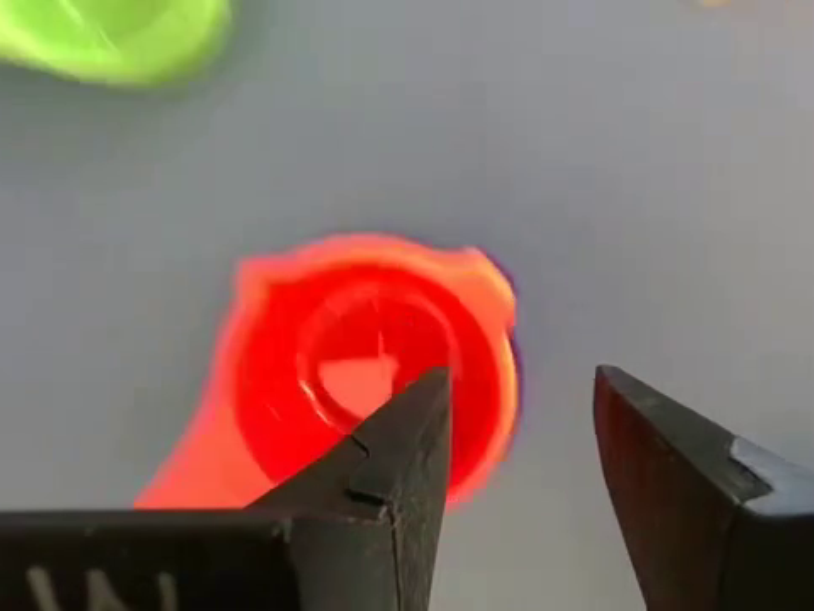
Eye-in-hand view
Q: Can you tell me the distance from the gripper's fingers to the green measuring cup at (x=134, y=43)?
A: 16.8 centimeters
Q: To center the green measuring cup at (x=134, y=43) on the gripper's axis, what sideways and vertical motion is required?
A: left 11.9 centimeters, up 7.3 centimeters
